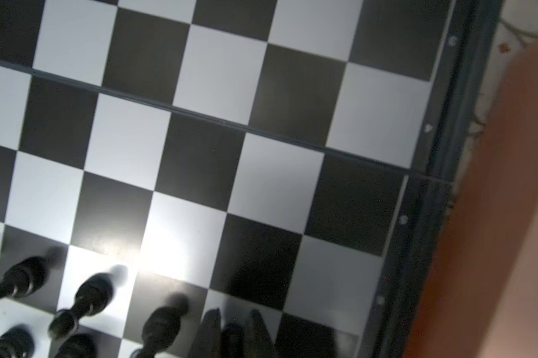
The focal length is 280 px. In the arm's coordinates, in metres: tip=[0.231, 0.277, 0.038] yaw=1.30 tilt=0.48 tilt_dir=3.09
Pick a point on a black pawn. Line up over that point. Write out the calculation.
Black pawn: pixel (94, 294)
Spot straight below the gripper: (231, 326)
Error right in the picture ≈ -0.048 m
Error up in the picture ≈ 0.008 m
Picture right, in the arm's axes = (cos(yaw), sin(yaw)) = (cos(1.30), sin(1.30)) = (0.267, 0.964)
Picture up, in the arm's axes = (-sin(yaw), cos(yaw)) = (-0.964, 0.267)
Move = error right × picture right + error up × picture up = -0.048 × (0.267, 0.964) + 0.008 × (-0.964, 0.267) = (-0.021, -0.044) m
Goal = tip + move = (0.231, 0.277) + (-0.021, -0.044) = (0.210, 0.233) m
Distance to move = √((-0.021)² + (-0.044)²) = 0.049 m
Already lined up (within 0.02 m)? 0.049 ≥ 0.02, so no
